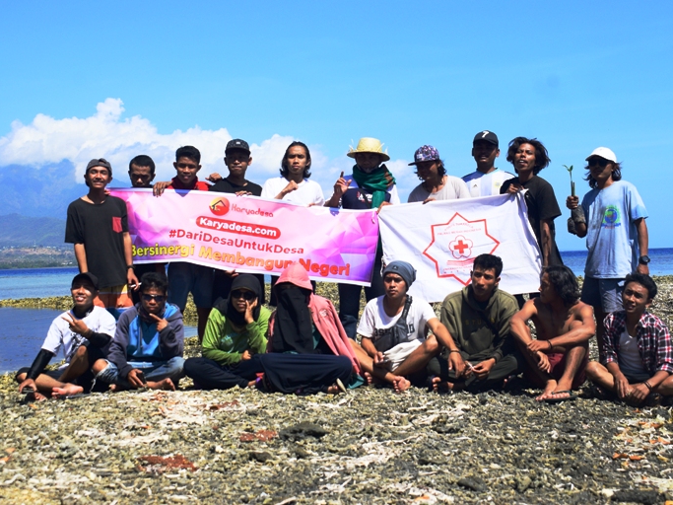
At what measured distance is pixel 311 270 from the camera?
8.67 meters

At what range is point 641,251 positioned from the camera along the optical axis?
22.4 feet

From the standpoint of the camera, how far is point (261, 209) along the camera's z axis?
8.67m

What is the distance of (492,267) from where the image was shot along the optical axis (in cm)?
695

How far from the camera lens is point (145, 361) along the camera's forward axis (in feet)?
23.4

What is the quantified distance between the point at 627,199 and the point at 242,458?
4549mm

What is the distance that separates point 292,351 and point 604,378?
3042mm

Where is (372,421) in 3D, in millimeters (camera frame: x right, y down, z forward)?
(308, 1425, 5795)

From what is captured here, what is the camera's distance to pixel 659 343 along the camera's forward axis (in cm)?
622

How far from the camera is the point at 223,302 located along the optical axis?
7276 mm

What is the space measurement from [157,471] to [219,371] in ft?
8.08

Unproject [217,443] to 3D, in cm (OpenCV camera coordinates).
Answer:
(-89, 143, 519)

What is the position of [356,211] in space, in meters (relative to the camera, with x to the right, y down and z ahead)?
(0.25, -0.52, 8.67)

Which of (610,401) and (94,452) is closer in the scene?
(94,452)

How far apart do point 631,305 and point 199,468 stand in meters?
4.09

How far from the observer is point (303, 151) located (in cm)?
833

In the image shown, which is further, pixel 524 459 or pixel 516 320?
pixel 516 320

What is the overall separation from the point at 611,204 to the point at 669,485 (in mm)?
3258

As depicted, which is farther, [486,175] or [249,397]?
[486,175]

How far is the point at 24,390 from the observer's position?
6592 mm

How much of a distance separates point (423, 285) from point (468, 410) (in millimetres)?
2675

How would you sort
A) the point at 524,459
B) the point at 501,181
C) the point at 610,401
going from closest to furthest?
the point at 524,459 → the point at 610,401 → the point at 501,181

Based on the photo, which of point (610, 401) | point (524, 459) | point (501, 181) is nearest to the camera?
point (524, 459)
